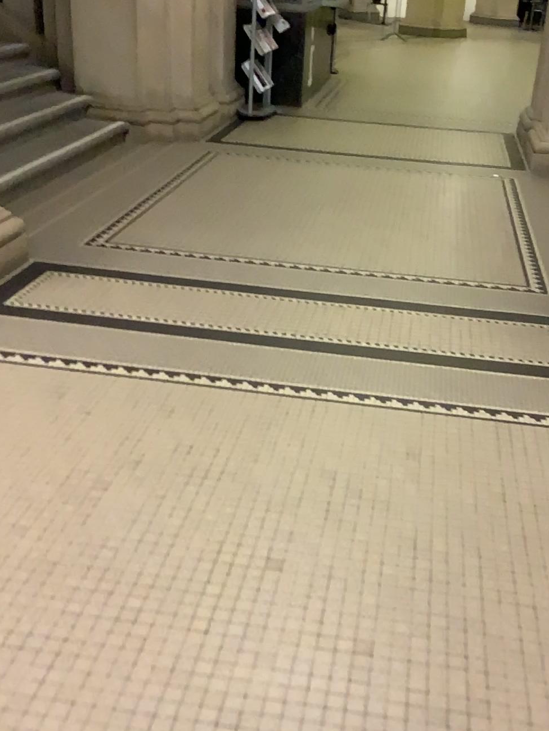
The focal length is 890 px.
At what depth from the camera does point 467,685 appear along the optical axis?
1969mm

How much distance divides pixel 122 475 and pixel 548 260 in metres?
3.02

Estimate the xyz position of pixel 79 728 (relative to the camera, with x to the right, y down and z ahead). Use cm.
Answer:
(-39, 74, 183)

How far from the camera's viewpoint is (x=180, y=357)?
351 cm

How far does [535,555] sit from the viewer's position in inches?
95.3

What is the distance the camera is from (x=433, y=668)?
79.3 inches

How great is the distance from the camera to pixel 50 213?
506cm

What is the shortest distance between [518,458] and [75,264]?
2490 mm

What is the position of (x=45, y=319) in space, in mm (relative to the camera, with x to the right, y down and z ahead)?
(-956, -193, 3800)

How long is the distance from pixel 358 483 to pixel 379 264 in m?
2.16

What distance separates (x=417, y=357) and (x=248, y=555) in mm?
1502

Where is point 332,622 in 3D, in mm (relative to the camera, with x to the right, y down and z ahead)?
(141, 623, 2151)

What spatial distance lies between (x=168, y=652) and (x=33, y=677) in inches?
11.6

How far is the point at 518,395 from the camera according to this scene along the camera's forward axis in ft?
10.9

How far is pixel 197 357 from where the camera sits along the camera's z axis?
353cm

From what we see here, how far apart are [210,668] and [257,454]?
951 millimetres

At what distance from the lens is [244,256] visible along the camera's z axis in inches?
185

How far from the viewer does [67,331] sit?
369 cm
